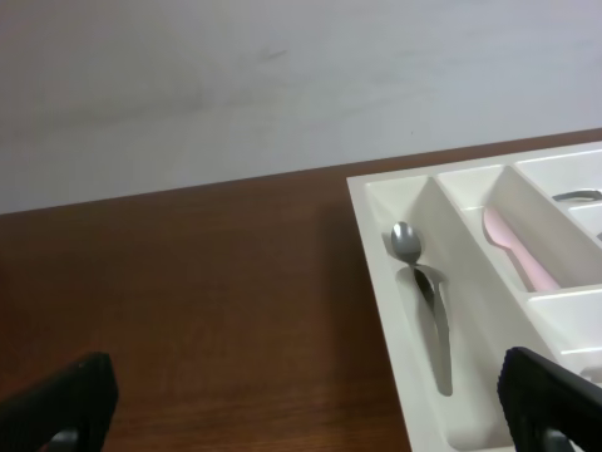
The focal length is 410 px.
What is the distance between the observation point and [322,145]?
602mm

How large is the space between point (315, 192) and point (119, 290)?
0.876ft

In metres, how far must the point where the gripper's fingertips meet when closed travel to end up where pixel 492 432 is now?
0.205

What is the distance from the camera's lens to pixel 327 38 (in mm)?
532

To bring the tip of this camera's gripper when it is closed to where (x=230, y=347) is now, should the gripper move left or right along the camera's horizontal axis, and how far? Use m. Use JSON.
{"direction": "left", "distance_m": 0.060}

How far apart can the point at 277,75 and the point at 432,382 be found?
1.429ft

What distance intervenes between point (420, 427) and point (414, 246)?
8.72 inches

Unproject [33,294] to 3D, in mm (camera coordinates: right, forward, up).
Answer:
(-292, 448, -75)

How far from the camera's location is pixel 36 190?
2.072ft

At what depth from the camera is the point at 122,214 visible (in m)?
0.585

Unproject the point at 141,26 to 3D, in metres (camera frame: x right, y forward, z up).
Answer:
(-0.206, 0.526, 0.256)

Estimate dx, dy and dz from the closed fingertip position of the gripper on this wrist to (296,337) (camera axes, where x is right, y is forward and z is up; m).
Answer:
(-0.005, 0.239, -0.057)

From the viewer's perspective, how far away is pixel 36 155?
605 mm

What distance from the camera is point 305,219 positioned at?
495 mm

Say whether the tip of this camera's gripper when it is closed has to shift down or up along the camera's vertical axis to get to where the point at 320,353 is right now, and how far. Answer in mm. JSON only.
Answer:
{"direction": "down", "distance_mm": 65}

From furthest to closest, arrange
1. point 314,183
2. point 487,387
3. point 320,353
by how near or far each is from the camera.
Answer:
point 314,183 > point 320,353 > point 487,387

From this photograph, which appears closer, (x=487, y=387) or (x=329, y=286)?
(x=487, y=387)

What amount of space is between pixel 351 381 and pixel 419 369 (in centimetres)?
7.2

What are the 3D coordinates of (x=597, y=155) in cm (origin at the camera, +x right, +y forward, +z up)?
(31.8, 42.5, 7.6)

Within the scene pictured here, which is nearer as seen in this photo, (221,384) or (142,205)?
(221,384)

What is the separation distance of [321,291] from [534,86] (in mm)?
443

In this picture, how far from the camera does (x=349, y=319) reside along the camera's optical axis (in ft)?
1.118

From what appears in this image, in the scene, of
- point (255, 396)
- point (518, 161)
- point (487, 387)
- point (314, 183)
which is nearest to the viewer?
point (487, 387)

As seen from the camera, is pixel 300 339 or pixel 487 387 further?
pixel 300 339

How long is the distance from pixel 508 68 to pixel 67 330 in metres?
0.619

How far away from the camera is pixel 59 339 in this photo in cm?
37.6

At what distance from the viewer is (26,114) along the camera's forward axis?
577 mm
